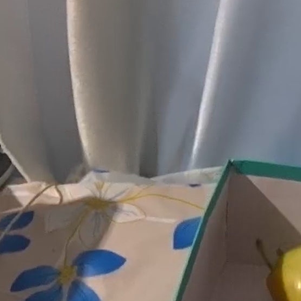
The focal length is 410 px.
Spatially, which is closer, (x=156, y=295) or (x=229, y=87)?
(x=156, y=295)

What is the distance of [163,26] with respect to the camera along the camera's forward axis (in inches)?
16.10

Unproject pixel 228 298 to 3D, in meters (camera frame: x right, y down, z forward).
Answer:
(0.060, 0.119, 0.309)

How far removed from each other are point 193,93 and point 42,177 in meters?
0.204

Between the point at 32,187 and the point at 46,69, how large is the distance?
0.440 ft

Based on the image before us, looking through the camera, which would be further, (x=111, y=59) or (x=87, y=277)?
(x=111, y=59)

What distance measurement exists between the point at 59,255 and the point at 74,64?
184 millimetres

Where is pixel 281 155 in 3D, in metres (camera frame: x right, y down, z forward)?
(0.159, 0.005, 0.478)

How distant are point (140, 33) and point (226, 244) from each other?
226 mm

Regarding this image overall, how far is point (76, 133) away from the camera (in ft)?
1.578

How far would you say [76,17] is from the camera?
0.366 m

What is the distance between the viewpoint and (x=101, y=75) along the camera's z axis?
40.9 centimetres

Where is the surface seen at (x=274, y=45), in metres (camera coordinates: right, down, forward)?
(0.122, -0.111, 0.397)

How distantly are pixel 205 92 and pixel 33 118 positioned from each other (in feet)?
0.652

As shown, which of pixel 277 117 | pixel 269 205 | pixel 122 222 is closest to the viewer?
pixel 269 205

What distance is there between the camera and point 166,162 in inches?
19.41

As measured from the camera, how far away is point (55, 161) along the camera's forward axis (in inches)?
20.14

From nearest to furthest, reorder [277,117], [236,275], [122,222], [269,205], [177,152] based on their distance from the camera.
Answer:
1. [269,205]
2. [236,275]
3. [122,222]
4. [277,117]
5. [177,152]

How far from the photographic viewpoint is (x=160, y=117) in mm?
469

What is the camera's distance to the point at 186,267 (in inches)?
8.10

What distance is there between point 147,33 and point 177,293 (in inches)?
11.42

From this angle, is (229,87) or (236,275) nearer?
(236,275)

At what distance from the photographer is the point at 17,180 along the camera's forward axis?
49.3cm
